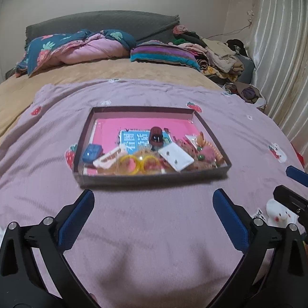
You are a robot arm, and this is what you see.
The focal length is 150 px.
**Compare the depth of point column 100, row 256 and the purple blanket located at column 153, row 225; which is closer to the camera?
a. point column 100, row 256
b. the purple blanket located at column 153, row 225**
a.

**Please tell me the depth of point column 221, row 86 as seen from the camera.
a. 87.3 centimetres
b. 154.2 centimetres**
b.

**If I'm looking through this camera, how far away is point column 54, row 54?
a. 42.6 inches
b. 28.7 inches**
b.

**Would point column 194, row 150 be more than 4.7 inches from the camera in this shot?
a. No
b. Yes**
b.

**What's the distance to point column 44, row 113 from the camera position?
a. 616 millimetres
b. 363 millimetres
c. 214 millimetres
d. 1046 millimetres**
b.

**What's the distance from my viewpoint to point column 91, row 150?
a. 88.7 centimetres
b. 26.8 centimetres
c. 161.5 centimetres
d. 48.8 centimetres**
b.

